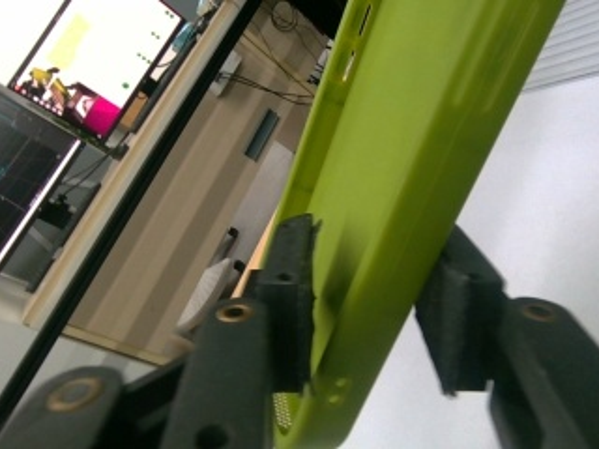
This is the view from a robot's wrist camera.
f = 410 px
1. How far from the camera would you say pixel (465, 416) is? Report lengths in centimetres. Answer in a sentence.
Along the camera's viewing axis, pixel (465, 416) is 20.5 centimetres out.
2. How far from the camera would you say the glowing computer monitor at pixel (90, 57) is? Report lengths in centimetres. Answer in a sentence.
Along the camera's viewing axis, the glowing computer monitor at pixel (90, 57) is 160.0 centimetres out.
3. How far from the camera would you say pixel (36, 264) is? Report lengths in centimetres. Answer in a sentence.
Along the camera's viewing axis, pixel (36, 264) is 189.7 centimetres out.
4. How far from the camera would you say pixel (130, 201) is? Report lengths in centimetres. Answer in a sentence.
Along the camera's viewing axis, pixel (130, 201) is 106.4 centimetres out.
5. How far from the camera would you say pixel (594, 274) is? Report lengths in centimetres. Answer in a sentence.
Along the camera's viewing axis, pixel (594, 274) is 18.8 centimetres out.
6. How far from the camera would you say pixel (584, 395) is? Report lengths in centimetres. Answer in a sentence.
Along the camera's viewing axis, pixel (584, 395) is 5.0 centimetres out.
